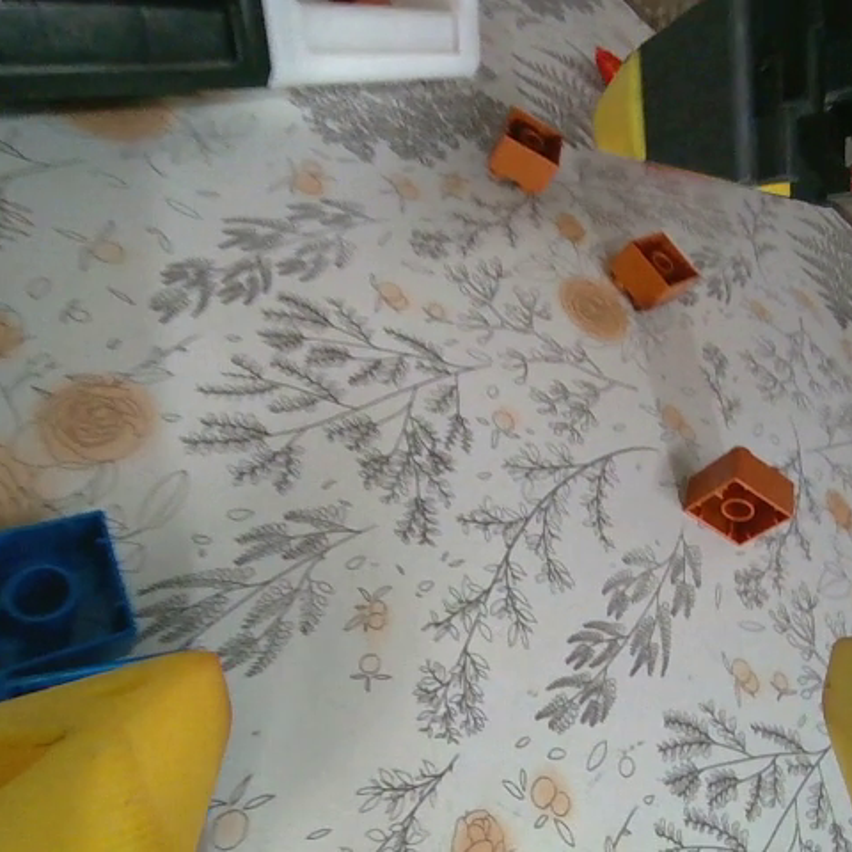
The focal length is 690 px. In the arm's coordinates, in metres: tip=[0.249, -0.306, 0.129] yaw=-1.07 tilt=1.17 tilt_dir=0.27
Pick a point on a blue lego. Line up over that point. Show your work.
Blue lego: pixel (34, 604)
Going straight down, the gripper lands at: (315, 808)
Offset right in the picture ≈ -0.074 m
Offset up in the picture ≈ 0.032 m
Picture right, in the arm's axes = (cos(yaw), sin(yaw)) = (cos(-1.07), sin(-1.07)) = (0.480, -0.877)
Picture up, in the arm's axes = (-sin(yaw), cos(yaw)) = (0.877, 0.480)
Move = offset right × picture right + offset up × picture up = -0.074 × (0.480, -0.877) + 0.032 × (0.877, 0.480) = (-0.007, 0.080) m
Target = tip + move = (0.249, -0.306) + (-0.007, 0.080) = (0.242, -0.226) m
Distance to move = √((-0.007)² + 0.080²) = 0.080 m
Already lined up (within 0.02 m)? 0.080 ≥ 0.02, so no
